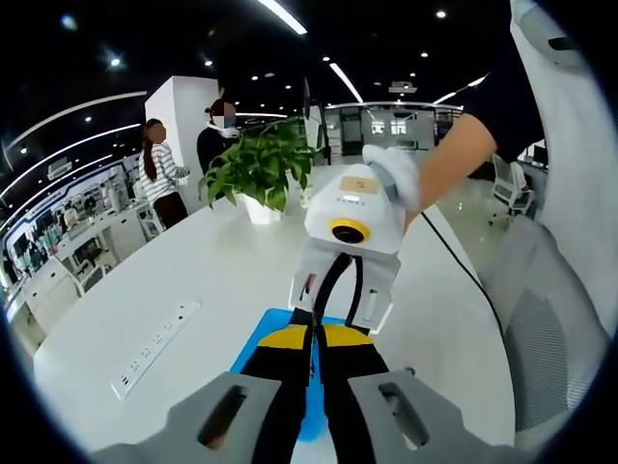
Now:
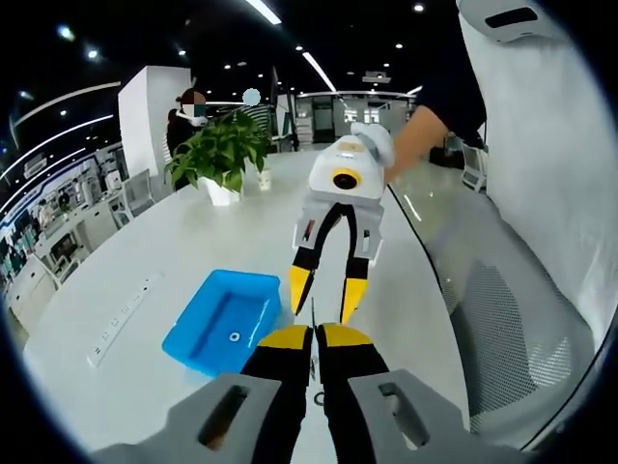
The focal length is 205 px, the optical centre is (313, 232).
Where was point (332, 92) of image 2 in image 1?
[359, 103]
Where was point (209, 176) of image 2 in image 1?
[249, 193]
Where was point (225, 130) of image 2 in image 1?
[266, 143]
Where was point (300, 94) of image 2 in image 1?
[328, 105]
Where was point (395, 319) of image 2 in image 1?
[458, 355]
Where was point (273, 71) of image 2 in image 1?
[305, 82]
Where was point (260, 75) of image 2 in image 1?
[288, 87]
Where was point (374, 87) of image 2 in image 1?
[400, 97]
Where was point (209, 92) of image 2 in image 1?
[237, 103]
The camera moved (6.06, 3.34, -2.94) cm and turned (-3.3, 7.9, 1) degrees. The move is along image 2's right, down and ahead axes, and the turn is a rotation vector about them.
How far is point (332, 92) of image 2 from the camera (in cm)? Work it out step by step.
In image 1: (359, 103)
Lens distortion: too large to triangulate
Depth by eye ≈ 483.6 cm
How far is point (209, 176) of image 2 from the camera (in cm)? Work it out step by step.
In image 1: (249, 193)
Lens distortion: too large to triangulate
Depth by eye ≈ 55.3 cm
